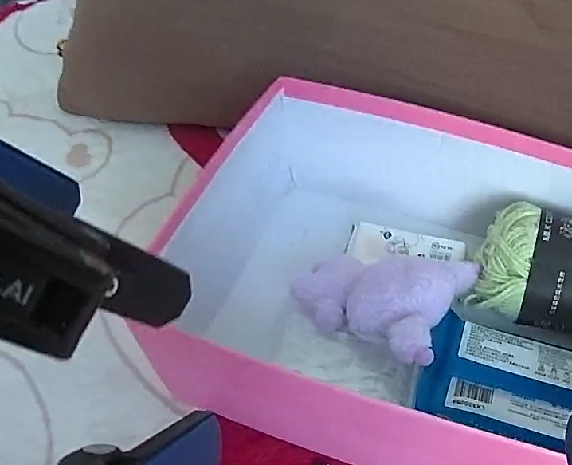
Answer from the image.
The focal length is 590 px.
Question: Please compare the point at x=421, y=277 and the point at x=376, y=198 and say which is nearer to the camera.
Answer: the point at x=421, y=277

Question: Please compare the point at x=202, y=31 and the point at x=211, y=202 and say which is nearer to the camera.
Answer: the point at x=211, y=202

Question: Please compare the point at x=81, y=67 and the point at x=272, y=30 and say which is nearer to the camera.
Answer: the point at x=272, y=30

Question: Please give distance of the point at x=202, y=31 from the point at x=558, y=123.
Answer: 28.9 centimetres

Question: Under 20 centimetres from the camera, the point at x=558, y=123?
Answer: no

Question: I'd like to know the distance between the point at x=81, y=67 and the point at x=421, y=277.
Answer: 40.2 centimetres

